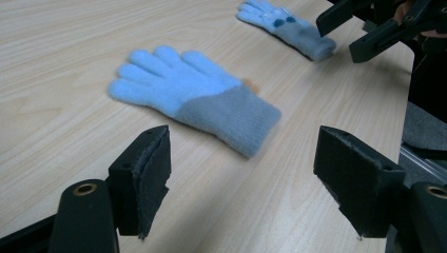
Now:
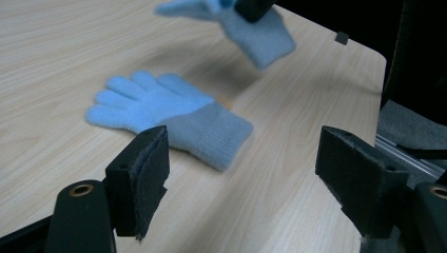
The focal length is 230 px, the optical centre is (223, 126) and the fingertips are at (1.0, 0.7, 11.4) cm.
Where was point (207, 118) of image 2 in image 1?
[234, 101]
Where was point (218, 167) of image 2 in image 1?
[246, 153]
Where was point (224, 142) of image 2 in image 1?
[252, 128]
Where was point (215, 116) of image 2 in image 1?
[243, 100]
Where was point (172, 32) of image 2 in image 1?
[195, 7]
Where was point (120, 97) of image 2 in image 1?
[144, 72]
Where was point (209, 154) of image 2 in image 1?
[237, 139]
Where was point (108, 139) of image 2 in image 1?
[131, 116]
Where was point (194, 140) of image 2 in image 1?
[222, 124]
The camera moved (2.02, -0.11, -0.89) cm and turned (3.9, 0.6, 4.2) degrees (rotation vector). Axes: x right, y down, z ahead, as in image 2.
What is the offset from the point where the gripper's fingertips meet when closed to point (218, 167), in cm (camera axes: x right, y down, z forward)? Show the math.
Match in image 1: (246, 153)
Lens distortion: small
With the camera's turn undone = (246, 153) rotated by (-3.9, -0.6, -4.2) degrees = (246, 167)
Disparity in x = 246 - 218 = 28 px
Pixels from centre = 246 - 223 = 23 px
Depth = (focal length * move right - pixels from centre * move ahead) / disparity = (230 * 2.02 - 23 * (-0.89)) / 28 = (464.6 - (-20.47)) / 28 = 485.07 / 28 = 17.3 cm
Right of the camera = (x - centre x) * depth / focal length = (218 - 223) * 17.3 / 230 = -0.4 cm
Down from the camera = (y - centre y) * depth / focal length = (167 - 126) * 17.3 / 230 = 3.1 cm
Offset = (right, down, depth) - fingertips = (-0.4, 3.1, 17.3) - (1.0, 0.7, 11.4) = (-1.4, 2.4, 5.9) cm
Between the fingers? no
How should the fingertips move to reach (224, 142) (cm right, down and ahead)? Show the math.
Match in image 1: (252, 128)
Lens distortion: small
With the camera's turn undone = (252, 128) rotated by (-3.9, -0.6, -4.2) degrees = (250, 142)
Disparity in x = 250 - 224 = 26 px
Pixels from centre = 250 - 223 = 27 px
Depth = (focal length * move right - pixels from centre * move ahead) / disparity = (230 * 2.02 - 27 * (-0.89)) / 26 = (464.6 - (-24.03)) / 26 = 488.63 / 26 = 18.8 cm
Right of the camera = (x - centre x) * depth / focal length = (224 - 223) * 18.8 / 230 = 0.1 cm
Down from the camera = (y - centre y) * depth / focal length = (142 - 126) * 18.8 / 230 = 1.3 cm
Offset = (right, down, depth) - fingertips = (0.1, 1.3, 18.8) - (1.0, 0.7, 11.4) = (-0.9, 0.6, 7.4) cm
Between the fingers? no
